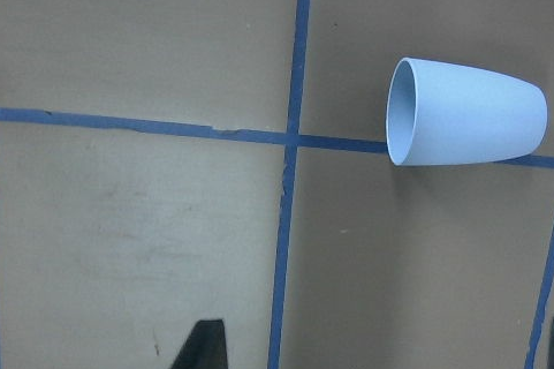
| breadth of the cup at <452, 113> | 6.9 centimeters |
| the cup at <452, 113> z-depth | 36.6 centimeters |
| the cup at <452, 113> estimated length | 11.6 centimeters |
